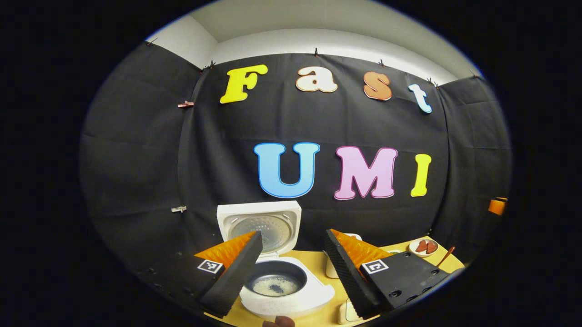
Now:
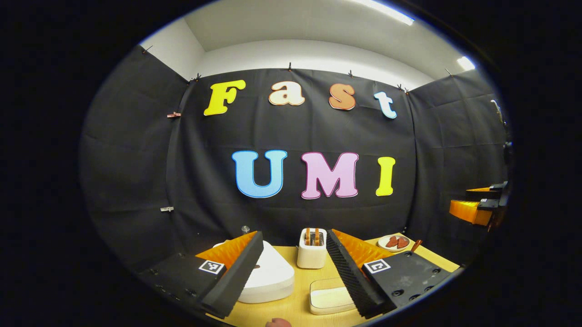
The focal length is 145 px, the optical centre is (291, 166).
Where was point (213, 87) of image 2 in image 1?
[229, 73]
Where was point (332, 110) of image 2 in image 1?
[368, 100]
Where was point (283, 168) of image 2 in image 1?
[315, 163]
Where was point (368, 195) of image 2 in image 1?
[403, 196]
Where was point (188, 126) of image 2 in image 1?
[202, 116]
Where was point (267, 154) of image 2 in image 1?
[296, 147]
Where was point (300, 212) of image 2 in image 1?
[330, 214]
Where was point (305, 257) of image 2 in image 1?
hidden
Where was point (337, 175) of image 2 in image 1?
[374, 173]
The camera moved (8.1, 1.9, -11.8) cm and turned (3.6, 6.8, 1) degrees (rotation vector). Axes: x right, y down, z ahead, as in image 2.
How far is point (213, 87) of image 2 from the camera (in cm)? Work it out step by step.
Match in image 1: (229, 73)
Lens distortion: too large to triangulate
Depth by eye: about 85.3 cm
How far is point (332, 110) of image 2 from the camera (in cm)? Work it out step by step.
Match in image 1: (368, 100)
Lens distortion: too large to triangulate
Depth by eye: about 84.8 cm
